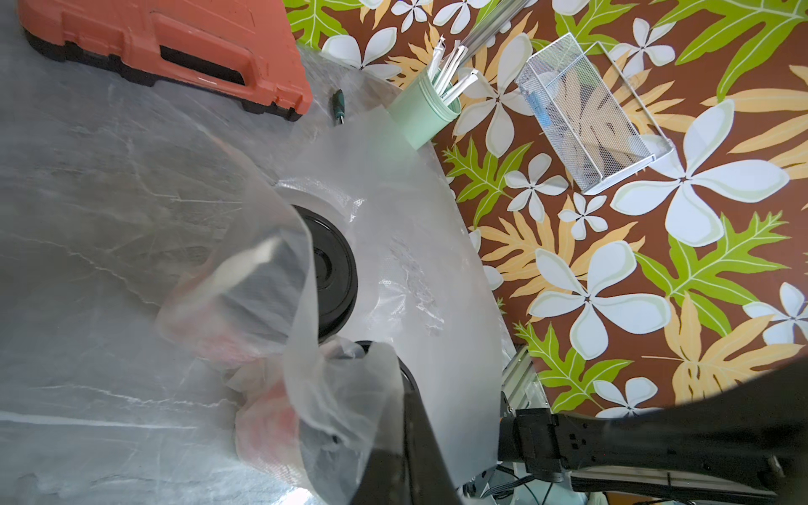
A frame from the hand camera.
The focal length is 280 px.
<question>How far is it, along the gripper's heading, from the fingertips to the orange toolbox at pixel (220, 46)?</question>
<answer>0.343m</answer>
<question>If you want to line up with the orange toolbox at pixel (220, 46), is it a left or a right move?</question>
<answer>left</answer>
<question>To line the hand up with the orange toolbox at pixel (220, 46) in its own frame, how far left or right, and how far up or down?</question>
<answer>left 0.217m, up 0.139m</answer>
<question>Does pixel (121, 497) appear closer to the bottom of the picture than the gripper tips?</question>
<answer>yes</answer>
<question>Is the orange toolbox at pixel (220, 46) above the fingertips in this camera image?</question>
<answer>yes</answer>
